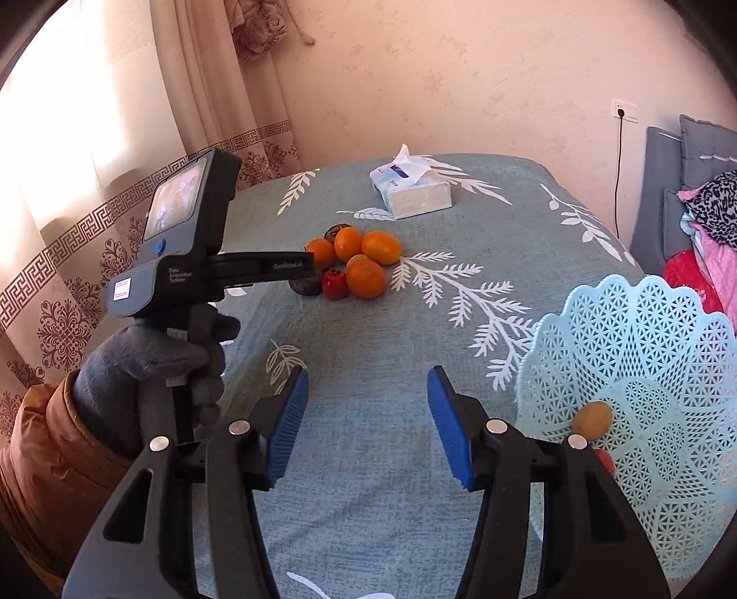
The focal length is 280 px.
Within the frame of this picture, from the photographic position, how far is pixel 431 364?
0.21 meters

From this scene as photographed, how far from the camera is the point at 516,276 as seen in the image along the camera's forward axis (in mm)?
260

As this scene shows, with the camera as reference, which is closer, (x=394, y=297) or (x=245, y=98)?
(x=394, y=297)

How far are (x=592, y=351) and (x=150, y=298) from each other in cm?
27.9

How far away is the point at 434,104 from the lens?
90.4 cm

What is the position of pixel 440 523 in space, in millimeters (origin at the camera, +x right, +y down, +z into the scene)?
(42, 123, 118)

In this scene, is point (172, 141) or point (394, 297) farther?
point (172, 141)

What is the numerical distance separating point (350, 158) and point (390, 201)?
89.7 centimetres

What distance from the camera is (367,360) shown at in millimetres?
225

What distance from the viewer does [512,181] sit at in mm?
425

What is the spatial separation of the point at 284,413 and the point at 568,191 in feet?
4.69

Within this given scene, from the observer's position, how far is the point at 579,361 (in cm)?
15.7

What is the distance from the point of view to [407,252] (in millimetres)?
326

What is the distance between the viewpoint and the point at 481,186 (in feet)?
1.41

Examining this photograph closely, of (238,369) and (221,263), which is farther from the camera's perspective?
(238,369)

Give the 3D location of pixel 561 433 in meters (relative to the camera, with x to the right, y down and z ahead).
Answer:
(0.124, 0.083, 0.134)

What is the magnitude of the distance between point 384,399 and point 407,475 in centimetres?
6.0

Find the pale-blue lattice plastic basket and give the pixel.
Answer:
(645, 368)
